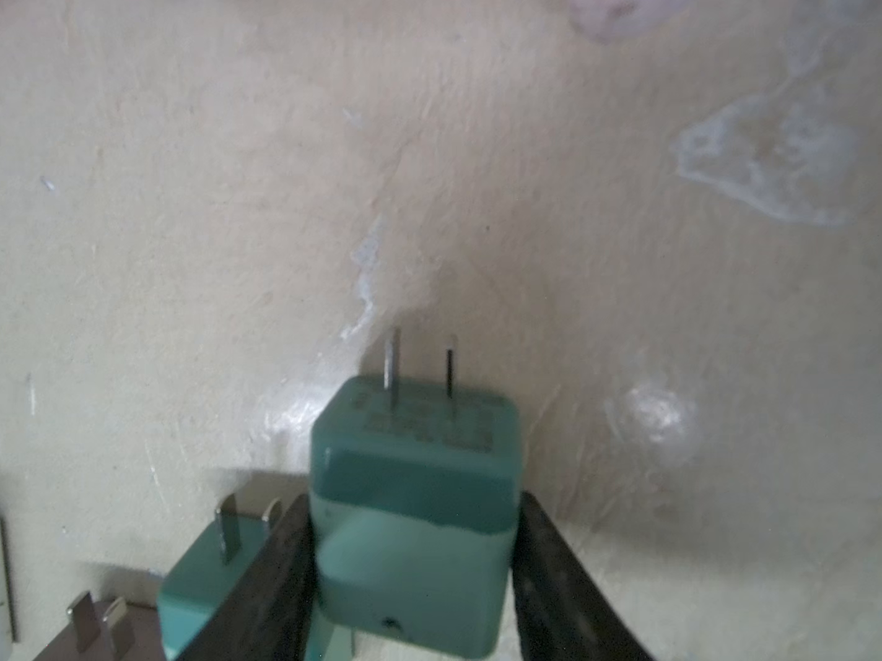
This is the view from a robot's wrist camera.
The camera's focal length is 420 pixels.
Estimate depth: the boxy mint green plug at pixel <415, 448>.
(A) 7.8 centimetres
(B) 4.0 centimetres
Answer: (A) 7.8 centimetres
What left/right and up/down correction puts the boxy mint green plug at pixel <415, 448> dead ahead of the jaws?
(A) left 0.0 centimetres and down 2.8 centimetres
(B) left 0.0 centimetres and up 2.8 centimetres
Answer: (B) left 0.0 centimetres and up 2.8 centimetres
